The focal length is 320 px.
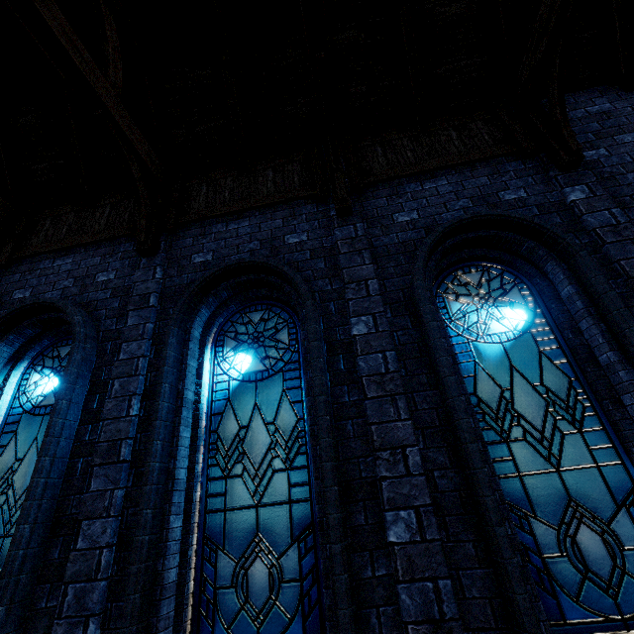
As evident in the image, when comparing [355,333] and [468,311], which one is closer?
[355,333]

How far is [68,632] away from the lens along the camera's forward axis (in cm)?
271

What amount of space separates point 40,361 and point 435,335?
562 cm

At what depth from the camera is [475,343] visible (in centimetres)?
379

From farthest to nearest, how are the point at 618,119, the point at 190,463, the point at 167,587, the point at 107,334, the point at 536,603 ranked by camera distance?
the point at 618,119
the point at 107,334
the point at 190,463
the point at 167,587
the point at 536,603

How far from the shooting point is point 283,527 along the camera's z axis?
321 centimetres

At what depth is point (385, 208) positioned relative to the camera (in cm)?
455

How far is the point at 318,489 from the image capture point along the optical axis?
2920 mm

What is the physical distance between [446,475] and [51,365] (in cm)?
549

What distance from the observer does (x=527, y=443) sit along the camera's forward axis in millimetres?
3209

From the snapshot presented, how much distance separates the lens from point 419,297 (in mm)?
3492

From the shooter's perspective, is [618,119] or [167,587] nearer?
[167,587]

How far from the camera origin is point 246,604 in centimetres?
297

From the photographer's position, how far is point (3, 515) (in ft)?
12.3

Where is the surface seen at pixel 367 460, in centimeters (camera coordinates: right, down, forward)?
(48, 137, 303)

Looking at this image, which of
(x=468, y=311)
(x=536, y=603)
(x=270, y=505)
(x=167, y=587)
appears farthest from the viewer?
(x=468, y=311)

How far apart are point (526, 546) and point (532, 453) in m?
0.81

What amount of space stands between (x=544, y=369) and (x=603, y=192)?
7.96 ft

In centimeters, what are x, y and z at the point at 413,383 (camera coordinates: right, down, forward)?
(100, 70, 330)

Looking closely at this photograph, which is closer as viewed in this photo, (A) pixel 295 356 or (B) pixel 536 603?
(B) pixel 536 603

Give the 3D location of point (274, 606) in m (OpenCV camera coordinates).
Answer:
(-0.39, 2.67, 2.92)

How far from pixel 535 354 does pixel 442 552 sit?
2.34 m

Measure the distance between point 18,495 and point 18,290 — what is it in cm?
306
